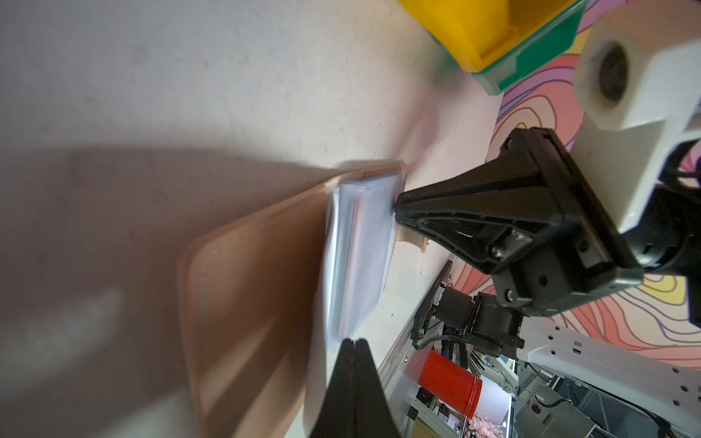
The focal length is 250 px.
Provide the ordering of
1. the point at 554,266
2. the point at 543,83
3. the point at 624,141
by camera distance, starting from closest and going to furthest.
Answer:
the point at 624,141 → the point at 554,266 → the point at 543,83

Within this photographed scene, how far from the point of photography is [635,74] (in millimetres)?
82

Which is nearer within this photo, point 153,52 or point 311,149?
point 153,52

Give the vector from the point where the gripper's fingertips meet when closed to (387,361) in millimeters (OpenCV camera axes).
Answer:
(47, 129, 230)

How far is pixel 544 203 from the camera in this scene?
0.126m

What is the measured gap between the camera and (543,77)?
54.2 centimetres

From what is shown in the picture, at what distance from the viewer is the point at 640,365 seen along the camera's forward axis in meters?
0.305

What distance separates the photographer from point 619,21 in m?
0.085

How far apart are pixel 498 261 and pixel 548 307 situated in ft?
0.109

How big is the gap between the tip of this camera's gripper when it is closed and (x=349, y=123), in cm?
8.9

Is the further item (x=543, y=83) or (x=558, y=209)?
(x=543, y=83)

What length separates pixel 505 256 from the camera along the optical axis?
5.99 inches

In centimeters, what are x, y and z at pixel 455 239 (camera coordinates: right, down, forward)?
(6.7, 1.4, 16.1)

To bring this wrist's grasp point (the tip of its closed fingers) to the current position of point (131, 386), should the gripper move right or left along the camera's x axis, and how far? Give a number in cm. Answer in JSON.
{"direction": "left", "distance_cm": 6.0}

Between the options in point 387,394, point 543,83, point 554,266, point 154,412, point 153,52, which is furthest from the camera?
point 543,83

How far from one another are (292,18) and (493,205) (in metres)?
0.122

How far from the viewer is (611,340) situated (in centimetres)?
60.5

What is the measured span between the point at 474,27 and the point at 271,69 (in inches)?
3.73

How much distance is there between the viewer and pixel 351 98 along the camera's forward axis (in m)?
0.101

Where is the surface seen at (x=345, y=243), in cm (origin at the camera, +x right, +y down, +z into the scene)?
(-0.3, 1.3, 12.0)

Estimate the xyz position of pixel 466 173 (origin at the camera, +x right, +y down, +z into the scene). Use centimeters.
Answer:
(6.9, -2.4, 14.9)

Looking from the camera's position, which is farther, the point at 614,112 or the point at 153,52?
the point at 614,112

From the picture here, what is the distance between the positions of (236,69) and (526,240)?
153 mm

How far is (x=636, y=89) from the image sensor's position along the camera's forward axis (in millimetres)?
83

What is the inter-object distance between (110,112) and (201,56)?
21 mm

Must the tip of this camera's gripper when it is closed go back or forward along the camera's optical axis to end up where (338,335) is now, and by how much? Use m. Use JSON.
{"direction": "forward", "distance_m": 0.046}

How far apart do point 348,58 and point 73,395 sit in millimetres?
120
